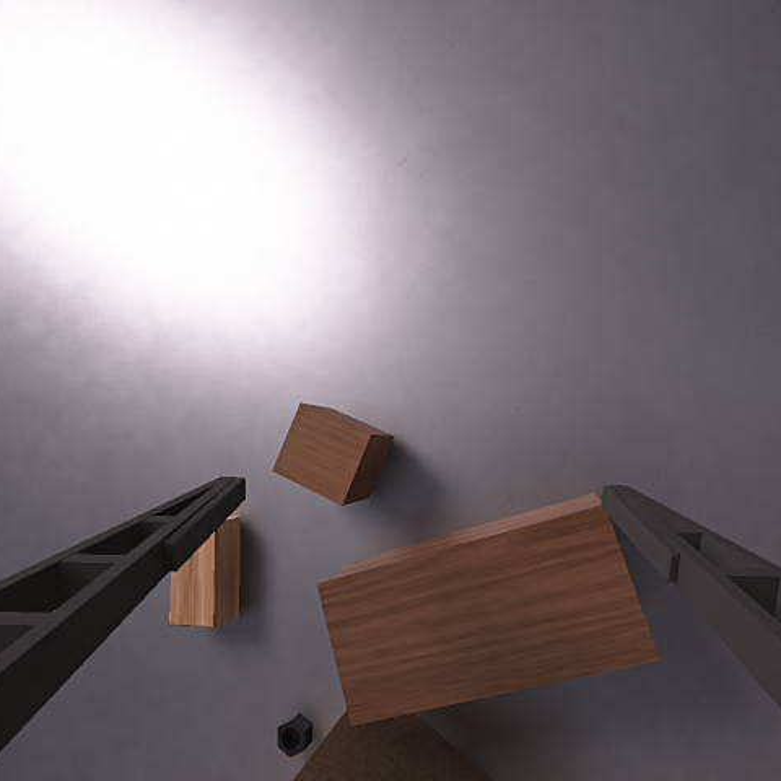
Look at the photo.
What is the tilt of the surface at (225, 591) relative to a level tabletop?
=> 89 deg
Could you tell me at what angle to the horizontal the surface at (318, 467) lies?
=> 0 deg
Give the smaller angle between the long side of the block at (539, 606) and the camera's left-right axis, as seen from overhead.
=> 16 deg
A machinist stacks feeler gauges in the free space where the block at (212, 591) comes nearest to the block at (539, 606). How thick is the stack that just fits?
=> 5.8 centimeters
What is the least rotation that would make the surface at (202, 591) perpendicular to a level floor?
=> 90 deg
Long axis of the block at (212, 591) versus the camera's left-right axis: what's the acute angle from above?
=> 89 deg
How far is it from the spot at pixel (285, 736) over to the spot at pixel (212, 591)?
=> 6.9 centimeters
